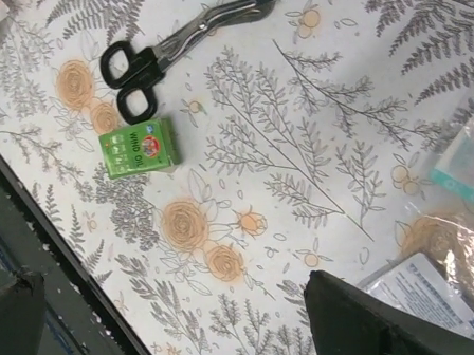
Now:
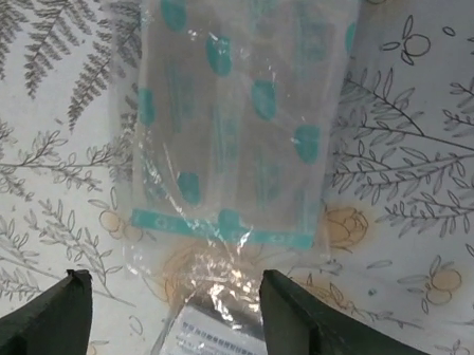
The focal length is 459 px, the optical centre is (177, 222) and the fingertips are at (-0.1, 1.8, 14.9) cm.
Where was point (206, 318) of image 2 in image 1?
[430, 267]
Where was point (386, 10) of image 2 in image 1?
out of view
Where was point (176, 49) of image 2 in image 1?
out of view
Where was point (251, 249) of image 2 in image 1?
out of view
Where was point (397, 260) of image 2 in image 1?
out of view
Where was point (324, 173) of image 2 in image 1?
out of view
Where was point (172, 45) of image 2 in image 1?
out of view
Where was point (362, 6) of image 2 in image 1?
out of view
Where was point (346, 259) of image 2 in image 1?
out of view
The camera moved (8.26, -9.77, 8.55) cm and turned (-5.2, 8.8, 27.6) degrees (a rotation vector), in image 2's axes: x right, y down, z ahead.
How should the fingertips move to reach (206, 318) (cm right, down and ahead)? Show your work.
Same point in image 1: (430, 267)
Lens distortion: small
Without the rotation = (430, 267) rotated by (5.2, -8.8, -27.6) degrees = (331, 126)
Shift in y = 126 − 318 = -192 px
Pixels from centre = 126 − 222 = -96 px
Depth = (focal length × move down − pixels from centre × move ahead) / shift = (459 × (-9.77) − (-96) × 8.55) / (-192) = (-4484.43 − (-820.8)) / (-192) = -3663.63 / (-192) = 19.1 cm
Right of the camera = (x − centre x) × depth / focal length = (206 − 177) × 19.1 / 459 = 1.2 cm
Down from the camera = (y − centre y) × depth / focal length = (318 − 222) × 19.1 / 459 = 4.0 cm
From the fingertips = (right, down, depth) − fingertips = (1.2, 4.0, 19.1) − (-0.1, 1.8, 14.9) = (1.3, 2.2, 4.2) cm
Would the fingertips close on that exact spot? no
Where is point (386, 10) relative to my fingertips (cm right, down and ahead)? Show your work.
Same point in image 1: out of view, so can't triangulate
Depth by eye ≈ 13.1 cm
Right of the camera ≈ 6.0 cm
Down from the camera ≈ -6.2 cm
From the fingertips = (right, down, depth) − fingertips = (6.0, -6.2, 13.1) − (-0.1, 1.8, 14.9) = (6.1, -8.0, -1.8) cm
Would the fingertips close on that exact spot? no
